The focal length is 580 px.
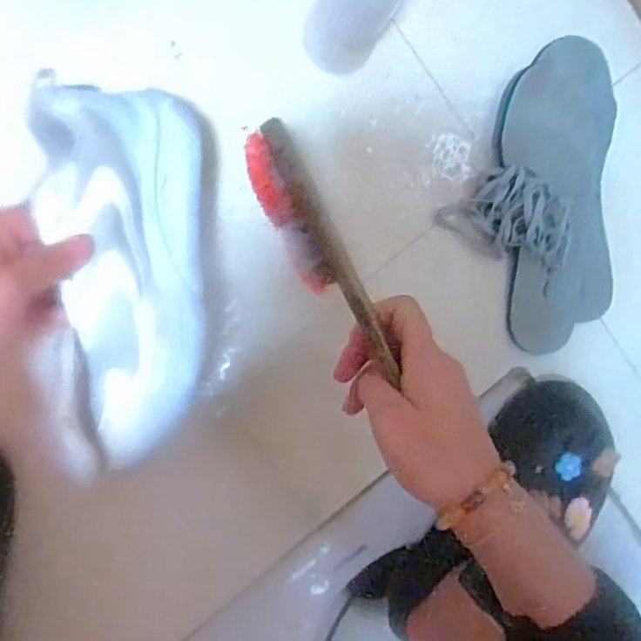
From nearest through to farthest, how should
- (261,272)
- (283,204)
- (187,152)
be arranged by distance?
1. (283,204)
2. (187,152)
3. (261,272)

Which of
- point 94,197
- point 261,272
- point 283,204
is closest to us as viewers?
point 283,204

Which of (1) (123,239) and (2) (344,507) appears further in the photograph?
(2) (344,507)

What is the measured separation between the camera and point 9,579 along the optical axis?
0.427m

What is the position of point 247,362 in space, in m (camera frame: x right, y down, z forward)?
(-0.058, 0.034, 0.461)

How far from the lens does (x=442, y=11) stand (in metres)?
0.467

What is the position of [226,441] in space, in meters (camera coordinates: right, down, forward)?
(-0.076, 0.099, 0.469)

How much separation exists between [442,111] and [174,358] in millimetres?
293

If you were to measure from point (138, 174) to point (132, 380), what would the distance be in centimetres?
12.5

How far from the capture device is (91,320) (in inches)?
12.89

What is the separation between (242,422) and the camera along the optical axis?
0.467m

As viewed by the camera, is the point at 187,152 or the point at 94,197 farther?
the point at 187,152

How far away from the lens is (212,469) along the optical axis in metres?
0.470

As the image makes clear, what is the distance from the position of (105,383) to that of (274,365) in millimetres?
153

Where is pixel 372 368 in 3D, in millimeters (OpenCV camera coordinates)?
(31, 29, 342)

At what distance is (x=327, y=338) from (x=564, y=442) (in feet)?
0.651

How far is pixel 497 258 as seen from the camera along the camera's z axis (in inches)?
18.05

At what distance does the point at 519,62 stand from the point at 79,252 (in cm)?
37.7

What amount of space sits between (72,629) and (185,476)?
0.141 m

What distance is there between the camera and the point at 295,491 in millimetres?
471

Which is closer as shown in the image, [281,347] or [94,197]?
[94,197]

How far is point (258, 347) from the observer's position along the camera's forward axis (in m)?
0.460

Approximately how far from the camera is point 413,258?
0.482 m
